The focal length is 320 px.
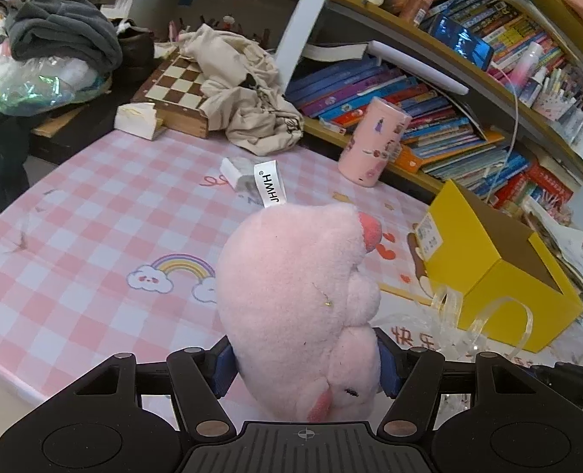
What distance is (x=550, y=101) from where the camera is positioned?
1.709 feet

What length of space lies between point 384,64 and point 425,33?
0.433ft

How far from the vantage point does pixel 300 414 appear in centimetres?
10.9

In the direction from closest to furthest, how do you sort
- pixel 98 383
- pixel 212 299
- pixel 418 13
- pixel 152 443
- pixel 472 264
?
pixel 152 443 → pixel 98 383 → pixel 212 299 → pixel 472 264 → pixel 418 13

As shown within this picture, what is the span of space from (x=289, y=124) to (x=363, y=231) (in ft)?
1.627

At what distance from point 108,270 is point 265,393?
0.700ft

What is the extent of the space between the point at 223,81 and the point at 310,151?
23.4 cm

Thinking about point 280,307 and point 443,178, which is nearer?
point 280,307

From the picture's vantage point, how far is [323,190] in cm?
52.6

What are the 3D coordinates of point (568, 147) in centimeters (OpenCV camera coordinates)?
(67.1, -23.7, 54.5)

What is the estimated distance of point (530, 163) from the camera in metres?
0.677

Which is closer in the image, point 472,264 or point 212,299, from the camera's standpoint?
point 212,299

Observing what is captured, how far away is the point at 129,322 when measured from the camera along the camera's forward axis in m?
0.228

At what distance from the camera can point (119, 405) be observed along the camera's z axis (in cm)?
6.1

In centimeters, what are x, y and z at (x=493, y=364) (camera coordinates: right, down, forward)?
(6.2, 3.8, 7.8)

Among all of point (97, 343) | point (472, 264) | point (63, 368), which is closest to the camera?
point (63, 368)

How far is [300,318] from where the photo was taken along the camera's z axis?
110mm

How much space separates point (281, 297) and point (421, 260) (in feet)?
1.378

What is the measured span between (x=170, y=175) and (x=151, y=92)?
0.194 m

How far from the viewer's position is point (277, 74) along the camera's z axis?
1.849 feet

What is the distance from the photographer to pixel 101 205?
1.024 feet

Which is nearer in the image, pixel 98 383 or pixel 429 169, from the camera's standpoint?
pixel 98 383

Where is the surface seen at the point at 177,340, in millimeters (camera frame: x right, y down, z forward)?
(-91, 81, 234)
